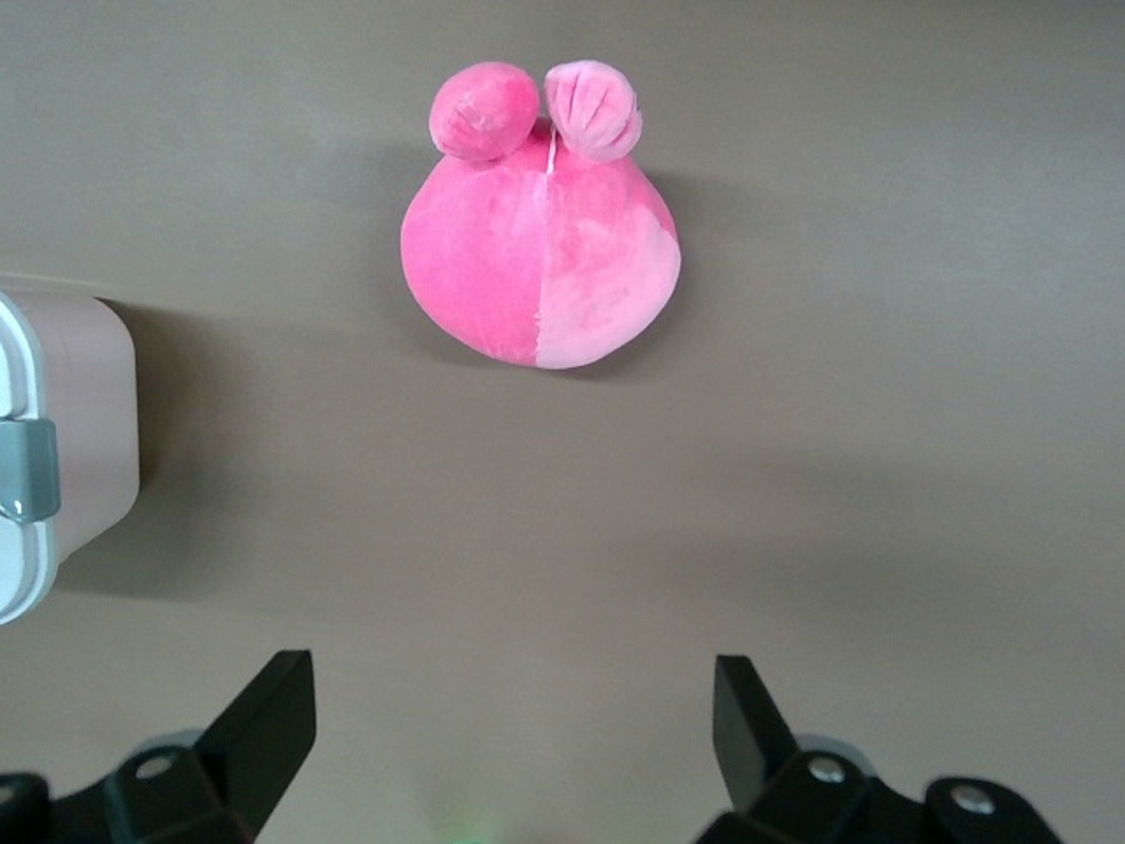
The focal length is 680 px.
Wider than 40 centimetres? I mean the plush at pixel (540, 247).
Answer:
No.
Could you work out the distance between the white lid at pixel (29, 563) and the plush at pixel (540, 247)? Round it. Tell me briefly.
Answer:
Roughly 39 centimetres in a straight line.
